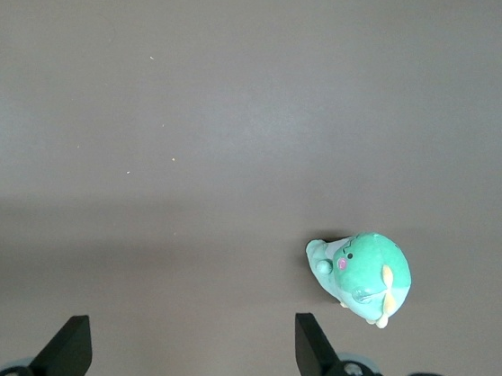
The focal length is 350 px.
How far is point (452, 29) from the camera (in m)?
0.598
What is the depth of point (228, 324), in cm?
65.2
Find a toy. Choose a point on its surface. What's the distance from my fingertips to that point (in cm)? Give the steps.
Where the fingertips would meet: at (193, 320), depth ≈ 16.4 cm
Toy: at (363, 269), depth ≈ 47.2 cm
Forward = object depth − fingertip depth = 47.2 − 16.4 = 30.8 cm
Right of the fingertips ≈ 21.0 cm
Down from the fingertips ≈ 4.3 cm
Distance = √(forward² + right² + down²) = √(30.8² + 21.0² + 4.3²) = 37.5 cm
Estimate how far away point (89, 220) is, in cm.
62.7
